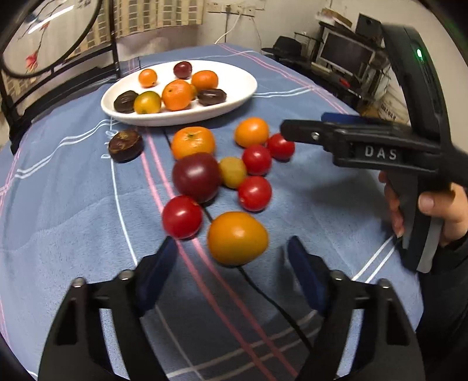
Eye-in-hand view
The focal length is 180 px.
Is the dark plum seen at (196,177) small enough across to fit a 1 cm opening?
no
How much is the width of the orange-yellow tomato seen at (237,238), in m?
approximately 0.037 m
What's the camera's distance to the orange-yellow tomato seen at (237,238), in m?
approximately 0.104 m
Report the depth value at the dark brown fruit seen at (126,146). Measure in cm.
approximately 16.1 cm
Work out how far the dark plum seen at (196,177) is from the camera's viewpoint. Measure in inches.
approximately 5.1 in
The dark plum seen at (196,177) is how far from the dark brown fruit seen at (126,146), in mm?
approximately 98 mm
